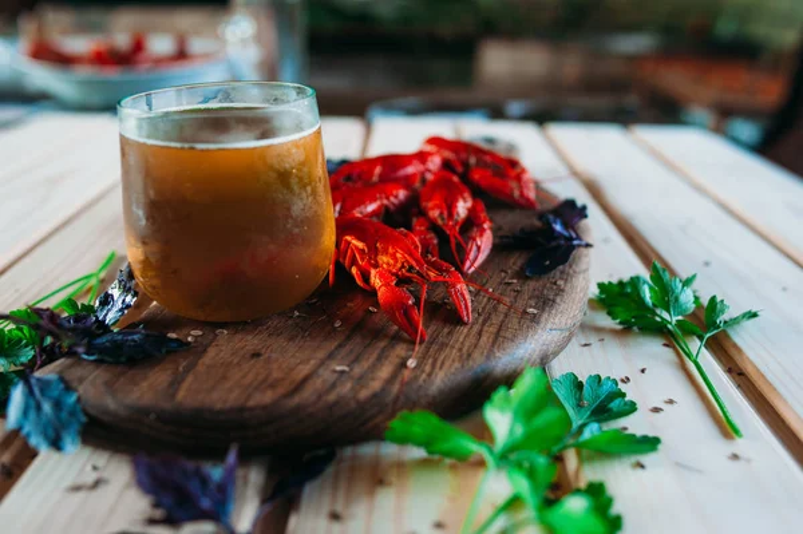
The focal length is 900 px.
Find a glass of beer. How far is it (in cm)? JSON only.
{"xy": [225, 197], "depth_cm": 34.5}
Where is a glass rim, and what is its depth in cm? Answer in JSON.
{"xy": [197, 86], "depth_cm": 36.8}
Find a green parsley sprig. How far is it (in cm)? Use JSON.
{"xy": [671, 317], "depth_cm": 40.5}
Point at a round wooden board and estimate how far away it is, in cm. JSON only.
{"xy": [332, 362], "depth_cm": 34.5}
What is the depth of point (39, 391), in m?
0.32
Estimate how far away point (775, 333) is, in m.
0.41
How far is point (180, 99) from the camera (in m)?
0.36
